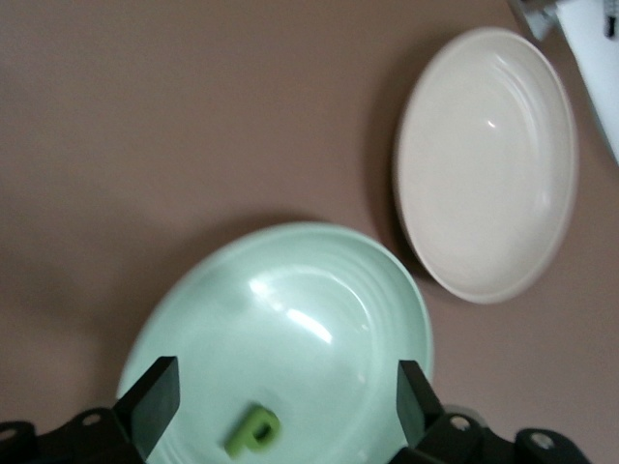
Please determine whether the plate at (x=486, y=163) exceeds 57 centimeters in straight-line distance from the gripper's fingertips. (Y/N)
N

The small green letter at (x=256, y=432) doesn't move. Which way, right or left, does the plate at (x=486, y=163) need to travel in the image to reach it?
Left

On screen, must the small green letter at (x=256, y=432) move down or up to reach the plate at (x=486, y=163)?
Up

